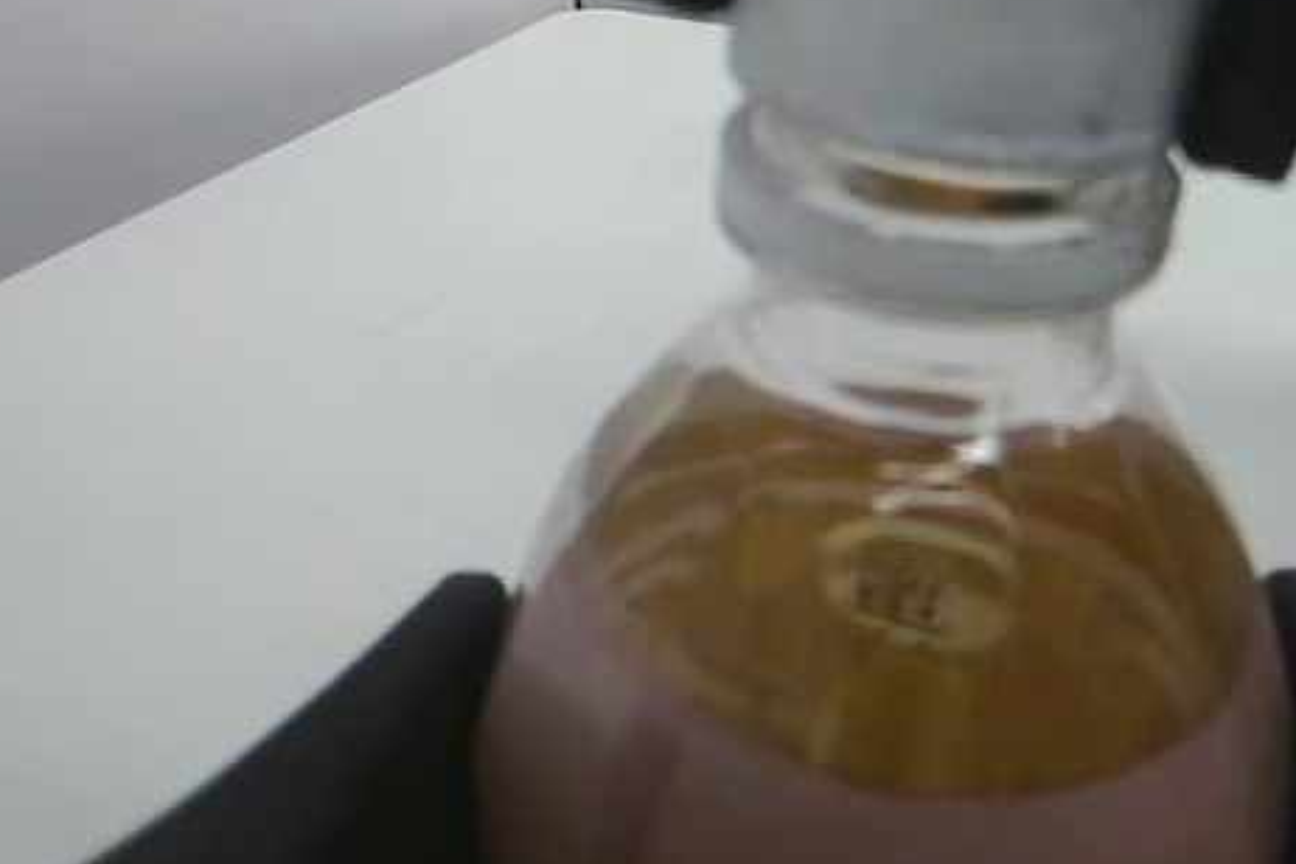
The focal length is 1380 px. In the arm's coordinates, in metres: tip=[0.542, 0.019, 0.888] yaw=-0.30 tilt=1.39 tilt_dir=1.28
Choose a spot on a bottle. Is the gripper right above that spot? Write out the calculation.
Bottle: pixel (890, 685)
Where the gripper would land: (881, 674)
Offset right in the picture ≈ 0.001 m
Offset up in the picture ≈ -0.020 m
Picture right, in the arm's axes = (cos(yaw), sin(yaw)) = (cos(-0.30), sin(-0.30)) = (0.955, -0.296)
Picture up, in the arm's axes = (-sin(yaw), cos(yaw)) = (0.296, 0.955)
Move = offset right · picture right + offset up · picture up = 0.001 · (0.955, -0.296) + (-0.020) · (0.296, 0.955) = (-0.005, -0.019) m
Goal = tip + move = (0.542, 0.019) + (-0.005, -0.019) = (0.537, 0.000) m
Distance to move = √((-0.005)² + (-0.019)²) = 0.01965 m
Lined up (within 0.02 m)? 0.01965 < 0.02, so yes
